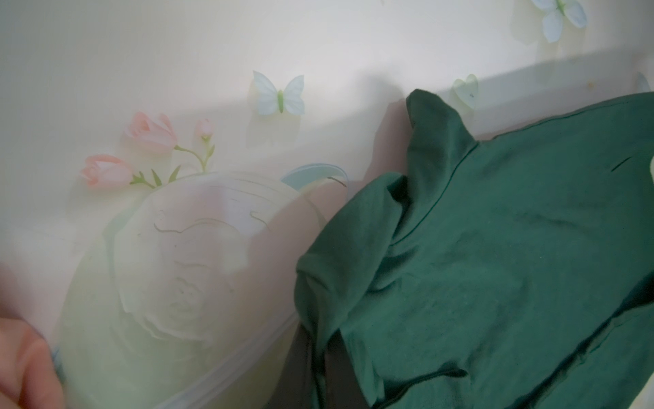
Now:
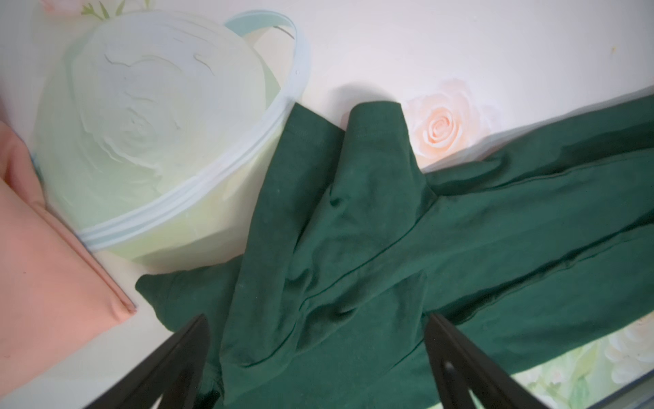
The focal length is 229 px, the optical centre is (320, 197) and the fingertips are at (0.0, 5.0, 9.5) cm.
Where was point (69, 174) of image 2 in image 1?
[99, 366]
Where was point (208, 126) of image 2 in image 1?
[262, 284]
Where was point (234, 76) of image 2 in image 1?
[290, 229]
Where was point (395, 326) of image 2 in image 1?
out of view
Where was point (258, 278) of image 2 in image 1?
out of view
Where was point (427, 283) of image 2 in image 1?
[474, 404]
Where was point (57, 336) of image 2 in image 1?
out of view
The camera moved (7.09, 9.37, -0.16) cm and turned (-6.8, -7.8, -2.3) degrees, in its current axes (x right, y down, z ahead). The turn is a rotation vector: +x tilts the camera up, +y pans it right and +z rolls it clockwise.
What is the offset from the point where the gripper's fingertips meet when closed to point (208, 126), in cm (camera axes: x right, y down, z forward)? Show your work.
Match in image 1: (262, 284)
Lens distortion: small, but non-square pixels can throw off triangulation
Depth by eye ~ 18.9 cm
Right of the camera ~ -9.2 cm
Down from the camera ~ -5.4 cm
From the fingertips = (right, down, depth) - fingertips = (-9.2, -5.4, 18.9) - (0.0, 5.0, 9.5) = (-9.2, -10.4, 9.4) cm
Between the fingers? no
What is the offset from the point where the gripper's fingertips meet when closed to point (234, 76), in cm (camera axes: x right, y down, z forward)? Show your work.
Match in image 1: (290, 229)
Lens distortion: small, but non-square pixels can throw off triangulation
Depth by eye ~ 18.8 cm
Right of the camera ~ -7.0 cm
Down from the camera ~ -9.3 cm
From the fingertips = (right, down, depth) - fingertips = (-7.0, -9.3, 18.8) - (0.0, 5.0, 9.5) = (-7.0, -14.3, 9.3) cm
Between the fingers? no
